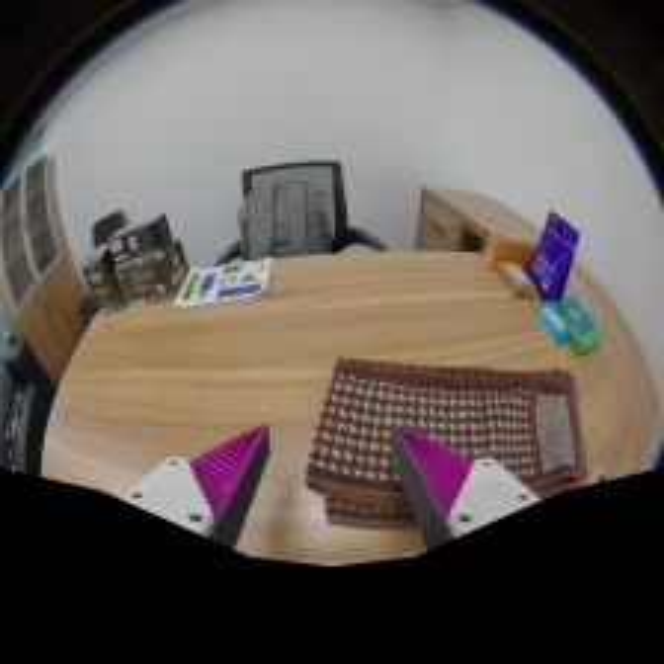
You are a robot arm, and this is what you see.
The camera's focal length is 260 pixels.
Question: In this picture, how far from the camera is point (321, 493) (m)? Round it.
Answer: Roughly 0.21 meters from the viewpoint.

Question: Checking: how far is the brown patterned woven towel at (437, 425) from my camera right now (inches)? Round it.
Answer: Roughly 10 inches.

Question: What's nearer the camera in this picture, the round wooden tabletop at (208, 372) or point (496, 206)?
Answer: Closer: the round wooden tabletop at (208, 372)

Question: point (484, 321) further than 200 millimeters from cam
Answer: Yes.

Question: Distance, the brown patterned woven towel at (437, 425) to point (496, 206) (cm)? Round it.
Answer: Just about 127 centimeters.

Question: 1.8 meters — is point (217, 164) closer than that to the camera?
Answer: Yes.

